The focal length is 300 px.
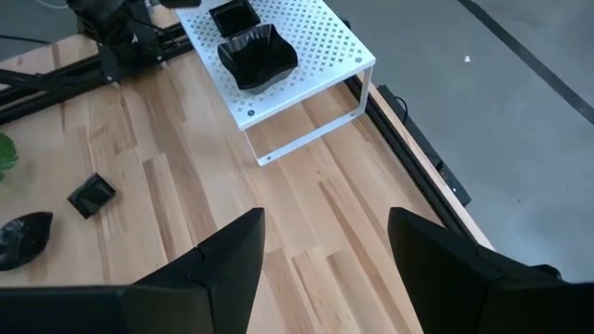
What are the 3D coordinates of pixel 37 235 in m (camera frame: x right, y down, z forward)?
(-0.424, 0.110, 0.476)

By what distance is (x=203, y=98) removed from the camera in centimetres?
59.5

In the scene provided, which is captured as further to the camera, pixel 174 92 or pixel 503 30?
pixel 503 30

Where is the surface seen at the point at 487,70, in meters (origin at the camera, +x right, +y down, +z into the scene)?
(0.999, -0.521, 1.610)

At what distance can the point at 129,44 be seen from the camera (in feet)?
1.946

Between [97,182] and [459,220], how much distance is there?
593 millimetres

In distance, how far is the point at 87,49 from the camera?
674 mm

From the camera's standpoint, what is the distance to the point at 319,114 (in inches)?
21.99

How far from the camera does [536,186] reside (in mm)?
1323

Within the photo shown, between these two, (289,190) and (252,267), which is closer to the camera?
(252,267)

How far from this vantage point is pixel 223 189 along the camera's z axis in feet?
1.673

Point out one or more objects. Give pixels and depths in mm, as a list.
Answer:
- wavy-edged plate (258, 54): 429 mm

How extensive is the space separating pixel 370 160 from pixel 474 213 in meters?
1.022

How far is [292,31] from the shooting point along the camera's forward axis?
46.6 centimetres

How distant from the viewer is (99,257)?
0.475 metres

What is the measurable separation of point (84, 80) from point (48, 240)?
32.8 centimetres

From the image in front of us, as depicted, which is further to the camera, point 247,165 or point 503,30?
point 503,30

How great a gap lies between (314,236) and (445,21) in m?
1.840
